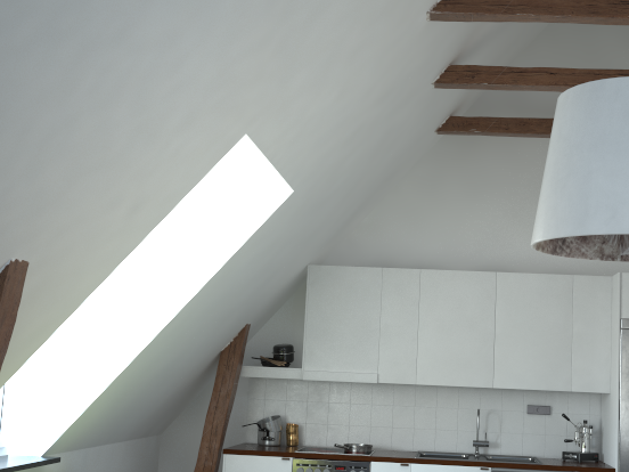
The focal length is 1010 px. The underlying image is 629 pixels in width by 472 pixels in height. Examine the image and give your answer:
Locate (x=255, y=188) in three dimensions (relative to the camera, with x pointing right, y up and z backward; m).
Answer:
(-0.35, 0.28, -6.11)

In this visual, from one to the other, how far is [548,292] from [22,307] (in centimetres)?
470

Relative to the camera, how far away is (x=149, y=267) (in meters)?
6.17

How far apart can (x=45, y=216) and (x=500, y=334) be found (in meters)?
4.82

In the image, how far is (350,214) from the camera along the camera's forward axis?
7958 mm

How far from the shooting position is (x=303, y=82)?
4808 mm

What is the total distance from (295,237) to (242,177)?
53.5 inches

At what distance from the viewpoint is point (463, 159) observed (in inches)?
335

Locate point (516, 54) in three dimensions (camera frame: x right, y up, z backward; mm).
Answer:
(1713, 1541, -8449)

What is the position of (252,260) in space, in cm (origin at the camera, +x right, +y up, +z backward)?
(-40, -16, -658)

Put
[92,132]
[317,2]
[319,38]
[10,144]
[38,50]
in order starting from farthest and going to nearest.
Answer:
[319,38] → [317,2] → [92,132] → [10,144] → [38,50]

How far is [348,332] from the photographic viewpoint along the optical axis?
7.97 metres

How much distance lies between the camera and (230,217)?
6147mm

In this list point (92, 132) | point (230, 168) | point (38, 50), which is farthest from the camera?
point (230, 168)

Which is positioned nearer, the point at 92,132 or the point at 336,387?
the point at 92,132

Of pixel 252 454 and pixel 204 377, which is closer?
pixel 252 454

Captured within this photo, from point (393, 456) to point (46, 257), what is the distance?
13.9 ft

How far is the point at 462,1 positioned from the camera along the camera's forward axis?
5.49 metres

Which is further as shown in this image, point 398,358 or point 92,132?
point 398,358

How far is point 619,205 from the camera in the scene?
9.74 ft

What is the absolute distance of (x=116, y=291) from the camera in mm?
6177

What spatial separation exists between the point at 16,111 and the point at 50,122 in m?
0.21

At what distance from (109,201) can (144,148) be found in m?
0.28
